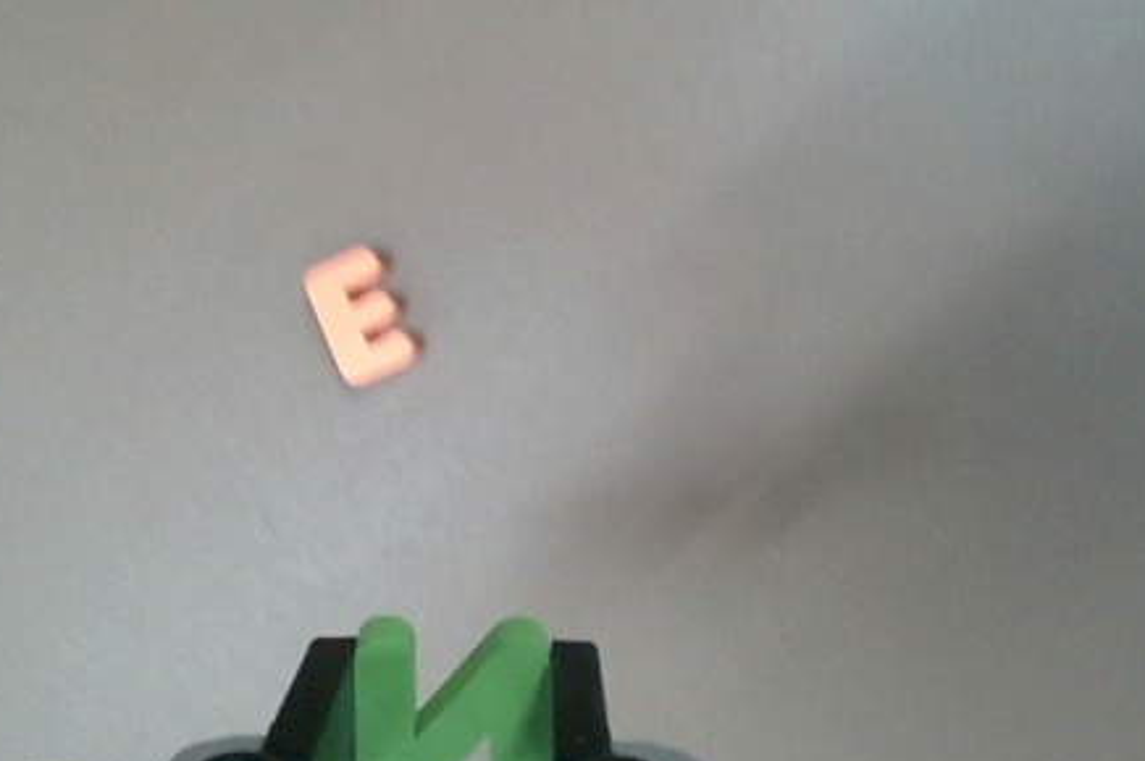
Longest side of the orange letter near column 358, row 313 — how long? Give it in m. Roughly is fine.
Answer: 0.03 meters
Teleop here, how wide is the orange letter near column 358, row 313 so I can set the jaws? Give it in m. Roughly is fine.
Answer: 0.02 meters
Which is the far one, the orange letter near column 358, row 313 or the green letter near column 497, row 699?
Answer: the orange letter
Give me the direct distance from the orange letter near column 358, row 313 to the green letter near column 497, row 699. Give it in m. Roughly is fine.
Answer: 0.13 meters
